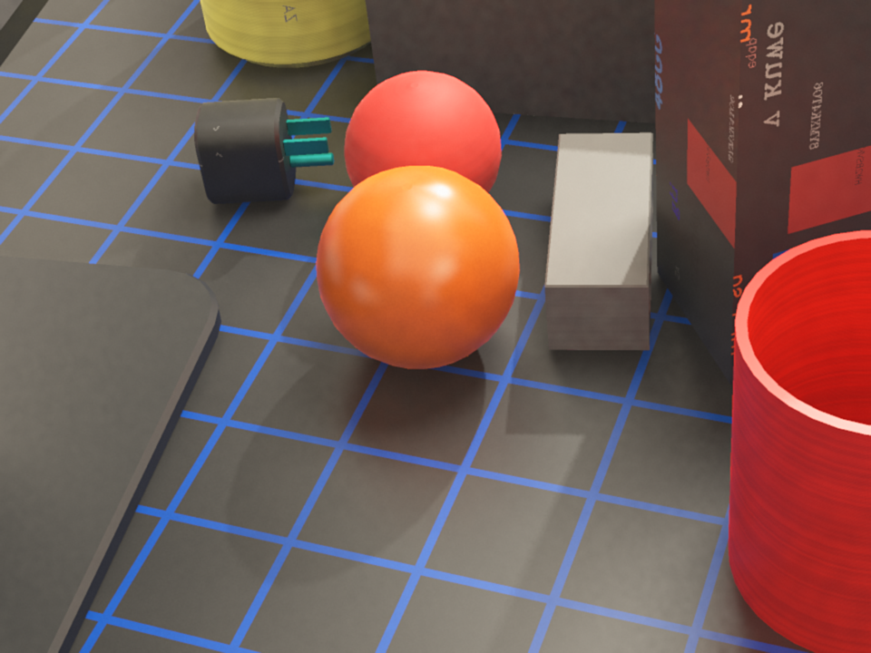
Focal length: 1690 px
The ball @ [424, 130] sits 23in from the camera.
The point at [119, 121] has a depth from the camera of 27in.
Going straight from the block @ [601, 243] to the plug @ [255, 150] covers 6in.
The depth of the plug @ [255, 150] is 25in.
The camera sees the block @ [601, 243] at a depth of 22in.
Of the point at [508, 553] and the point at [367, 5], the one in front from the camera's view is the point at [508, 553].
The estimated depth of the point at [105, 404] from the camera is 22in.
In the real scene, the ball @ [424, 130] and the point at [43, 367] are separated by 6in, point to point.
